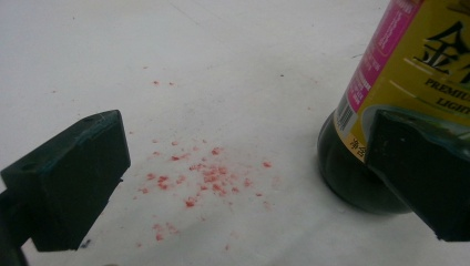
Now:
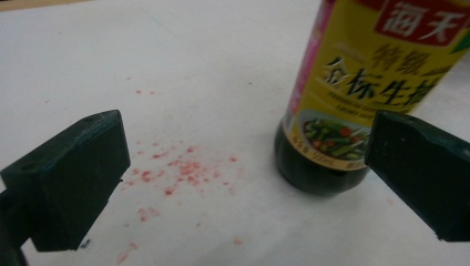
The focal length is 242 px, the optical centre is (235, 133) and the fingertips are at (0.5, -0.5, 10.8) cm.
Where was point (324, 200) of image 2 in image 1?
[382, 220]
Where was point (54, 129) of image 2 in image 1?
[61, 122]
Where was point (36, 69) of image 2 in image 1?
[44, 57]
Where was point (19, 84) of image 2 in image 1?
[25, 73]
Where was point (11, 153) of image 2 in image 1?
[12, 151]
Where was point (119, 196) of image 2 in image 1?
[131, 206]
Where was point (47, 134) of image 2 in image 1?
[52, 129]
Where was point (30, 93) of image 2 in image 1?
[37, 83]
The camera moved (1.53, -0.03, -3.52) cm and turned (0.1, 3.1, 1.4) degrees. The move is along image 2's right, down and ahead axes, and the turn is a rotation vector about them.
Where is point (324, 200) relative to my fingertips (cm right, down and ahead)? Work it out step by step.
Same point in image 1: (382, 220)
Lens distortion: small
Corrected for the turn = (382, 220) rotated by (-0.1, -3.1, -1.4) degrees = (367, 214)
Disparity in x = 367 - 324 = 43 px
Pixels from centre = 367 - 235 = 132 px
Depth = (focal length · move right - pixels from centre · move ahead) / disparity = (242 · 1.53 - 132 · (-3.52)) / 43 = (370.26 - (-464.64)) / 43 = 834.9 / 43 = 19.4 cm
Right of the camera = (x - centre x) · depth / focal length = (324 - 235) · 19.4 / 242 = 7.1 cm
Down from the camera = (y - centre y) · depth / focal length = (200 - 133) · 19.4 / 242 = 5.4 cm
From the fingertips = (right, down, depth) - fingertips = (7.1, 5.4, 19.4) - (0.5, -0.5, 10.8) = (6.6, 5.9, 8.6) cm
Between the fingers? no
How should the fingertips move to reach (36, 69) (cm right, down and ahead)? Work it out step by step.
Same point in image 1: (44, 57)
Lens distortion: small
Corrected for the turn = (44, 57) rotated by (-0.1, -3.1, -1.4) degrees = (20, 59)
Disparity in x = 20 - 36 = -16 px
Pixels from centre = 20 - 235 = -215 px
Depth = (focal length · move right - pixels from centre · move ahead) / disparity = (242 · 1.53 - (-215) · (-3.52)) / (-16) = (370.26 - 756.8) / (-16) = -386.54 / (-16) = 24.2 cm
Right of the camera ≈ -20.2 cm
Down from the camera ≈ -6.5 cm
From the fingertips = (right, down, depth) - fingertips = (-20.2, -6.5, 24.2) - (0.5, -0.5, 10.8) = (-20.7, -6.0, 13.4) cm
Between the fingers? no
